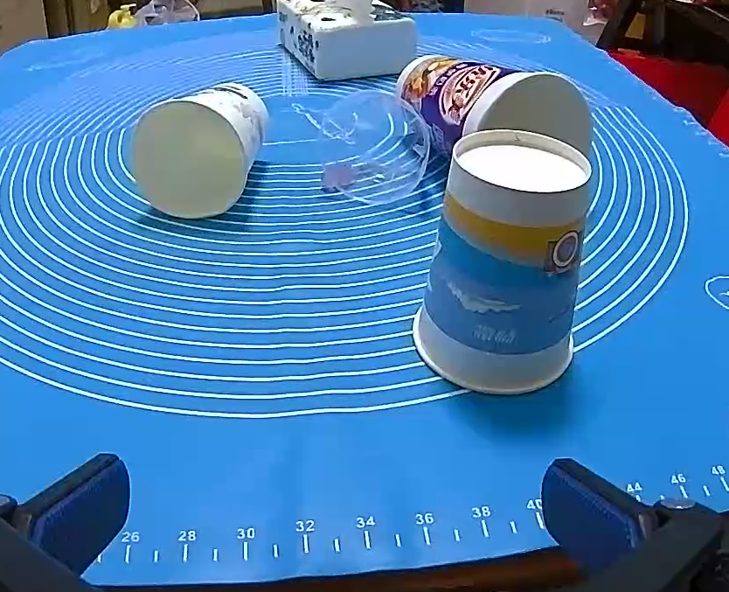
Next, the distance between the surface at [326, 114] and the surface at [104, 185]. Give it in cm.
Approx. 17.4 cm.
Next, the distance between the surface at [725, 542] and the surface at [568, 480]. Give it in cm.
Approx. 4.7 cm.
Next, the distance between the surface at [154, 497] and the surface at [685, 438]. Give it in cm.
Approx. 20.2 cm.
Compute the depth of the surface at [326, 114] in camera coordinates. Give it in cm.
Approx. 47.5 cm.
Estimate the distance between the camera and the surface at [154, 497]. Give it in cm.
Approx. 21.0 cm.
